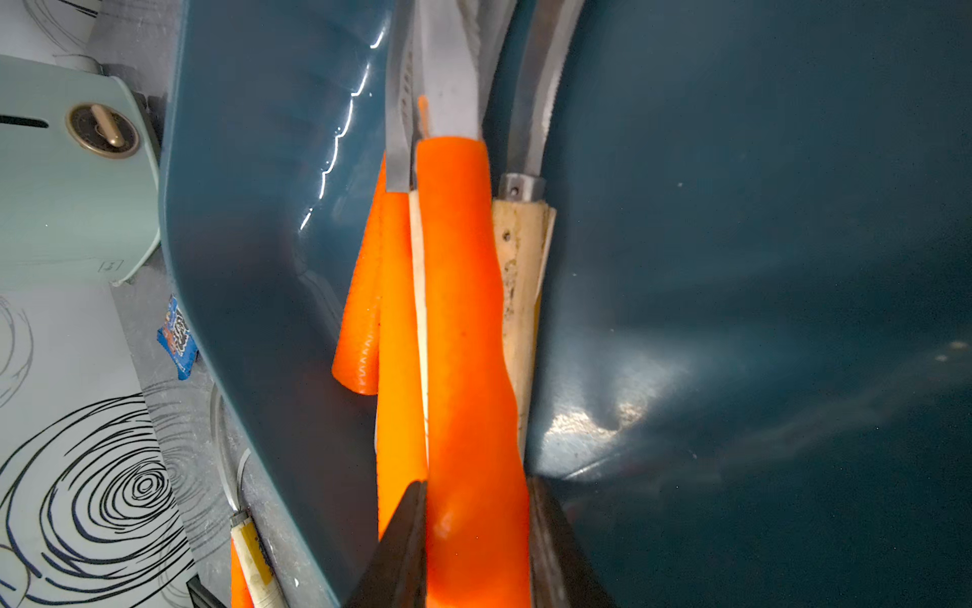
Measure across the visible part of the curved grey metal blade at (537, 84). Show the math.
True span ≈ 1.3 cm
Edges: (518, 79), (556, 89)
Span in the image = sqrt((556 - 518)^2 + (89 - 79)^2) = 39 px
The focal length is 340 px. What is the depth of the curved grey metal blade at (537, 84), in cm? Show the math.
Distance from the camera = focal length * true span / span in the image = 340 * 1.3 / 39 = 11.3 cm
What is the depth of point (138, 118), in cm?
28.3
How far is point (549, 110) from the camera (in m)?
0.111
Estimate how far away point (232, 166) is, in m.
0.164
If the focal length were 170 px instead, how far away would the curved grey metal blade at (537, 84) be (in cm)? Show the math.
Distance from the camera = focal length * true span / span in the image = 170 * 1.3 / 39 = 5.7 cm
